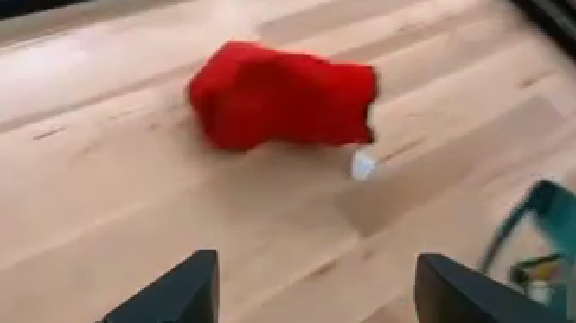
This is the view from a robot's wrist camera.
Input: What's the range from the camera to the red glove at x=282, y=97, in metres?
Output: approx. 0.379 m
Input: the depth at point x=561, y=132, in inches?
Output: approx. 21.8 in
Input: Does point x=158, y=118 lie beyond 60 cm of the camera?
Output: nope
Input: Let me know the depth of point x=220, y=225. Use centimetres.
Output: approx. 36.7 cm
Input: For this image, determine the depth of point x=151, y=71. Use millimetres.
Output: approx. 423 mm
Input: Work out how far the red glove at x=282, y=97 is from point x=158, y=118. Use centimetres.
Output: approx. 9.2 cm
